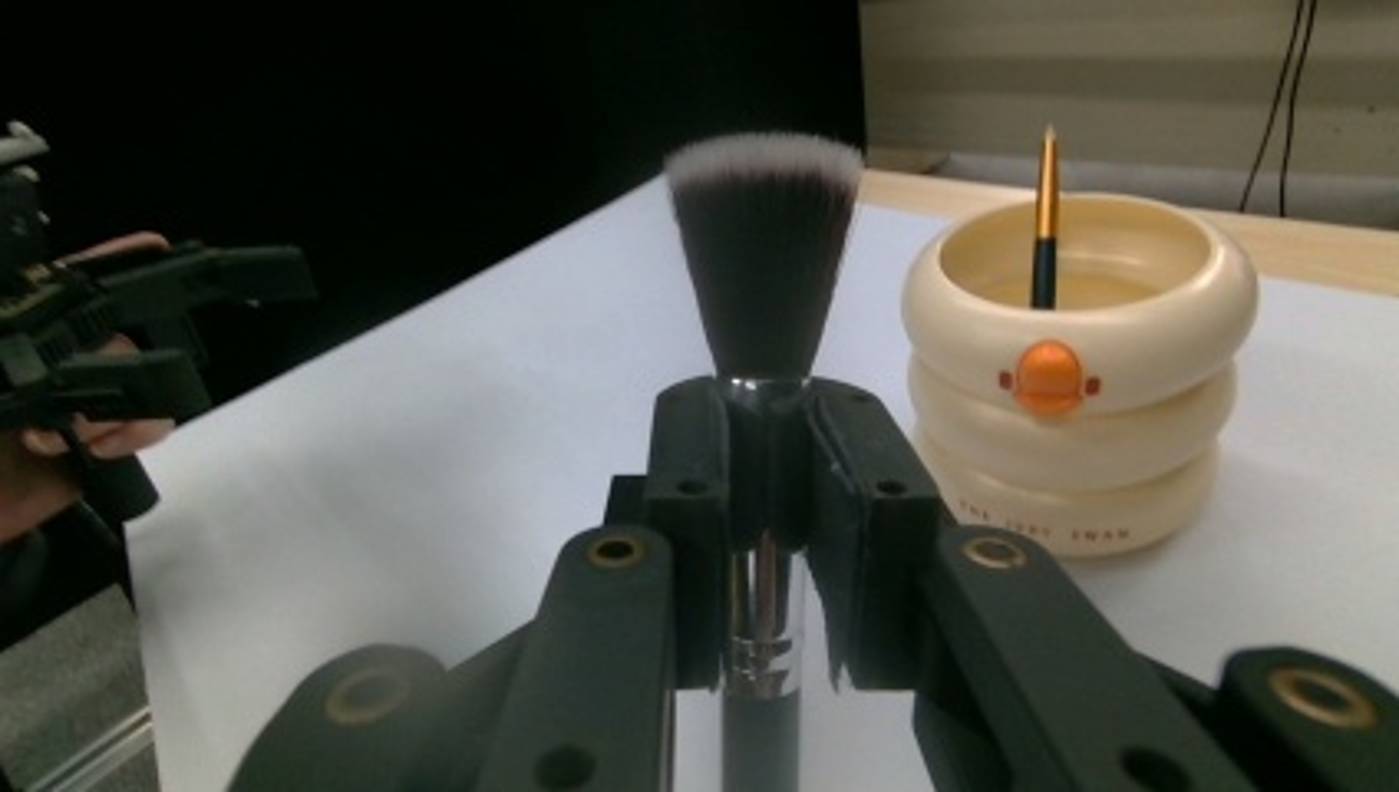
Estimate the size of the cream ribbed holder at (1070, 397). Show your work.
Physical size ≈ 12.5 cm
Opposite edges: (1080, 196), (1080, 556)
Apparent size = 556 - 196 = 360 px
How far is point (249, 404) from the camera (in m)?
0.506
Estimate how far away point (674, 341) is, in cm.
43.3
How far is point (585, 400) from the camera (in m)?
0.405
